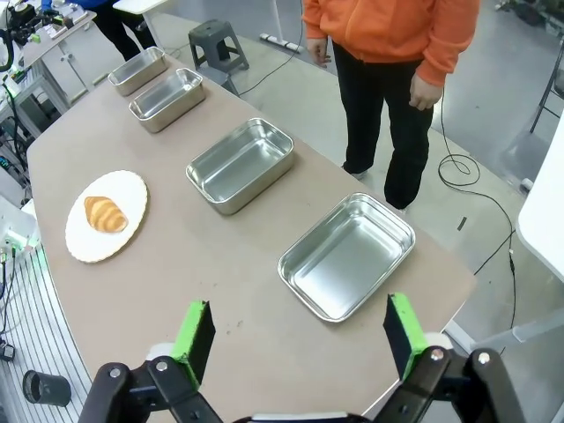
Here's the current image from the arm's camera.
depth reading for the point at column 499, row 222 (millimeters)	1312
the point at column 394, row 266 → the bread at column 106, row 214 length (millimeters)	530
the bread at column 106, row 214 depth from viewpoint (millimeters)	565
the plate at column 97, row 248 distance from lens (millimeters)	563
